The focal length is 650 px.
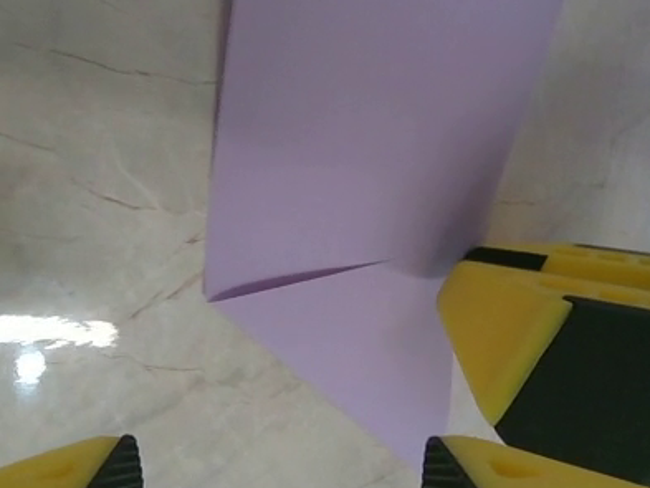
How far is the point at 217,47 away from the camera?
4.47 inches

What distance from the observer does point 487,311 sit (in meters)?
0.162

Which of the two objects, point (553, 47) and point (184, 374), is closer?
point (184, 374)

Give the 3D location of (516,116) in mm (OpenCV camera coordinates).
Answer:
(54, -36, 187)

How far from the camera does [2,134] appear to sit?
9.5cm

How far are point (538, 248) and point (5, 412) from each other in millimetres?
150

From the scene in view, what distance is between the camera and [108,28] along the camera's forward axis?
9.9 centimetres

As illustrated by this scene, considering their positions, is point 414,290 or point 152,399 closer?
point 152,399

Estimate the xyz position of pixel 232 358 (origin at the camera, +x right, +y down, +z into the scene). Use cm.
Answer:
(-2.1, 2.6, 14.9)

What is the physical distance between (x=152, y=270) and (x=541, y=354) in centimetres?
8.7

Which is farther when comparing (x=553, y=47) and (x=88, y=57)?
(x=553, y=47)

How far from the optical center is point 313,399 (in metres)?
0.178

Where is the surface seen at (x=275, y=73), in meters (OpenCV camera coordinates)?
(-0.010, -0.033, 0.124)

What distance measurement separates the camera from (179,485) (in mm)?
156

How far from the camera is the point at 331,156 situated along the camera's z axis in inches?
5.67

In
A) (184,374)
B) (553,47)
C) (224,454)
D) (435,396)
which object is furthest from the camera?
(435,396)

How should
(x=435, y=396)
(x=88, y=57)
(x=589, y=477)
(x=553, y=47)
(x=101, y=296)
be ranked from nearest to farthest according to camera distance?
1. (x=589, y=477)
2. (x=88, y=57)
3. (x=101, y=296)
4. (x=553, y=47)
5. (x=435, y=396)

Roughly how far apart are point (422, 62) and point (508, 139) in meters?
0.050

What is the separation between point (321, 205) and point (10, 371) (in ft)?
0.240

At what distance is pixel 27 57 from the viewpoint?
0.092 meters

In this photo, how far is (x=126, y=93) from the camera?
10.5cm
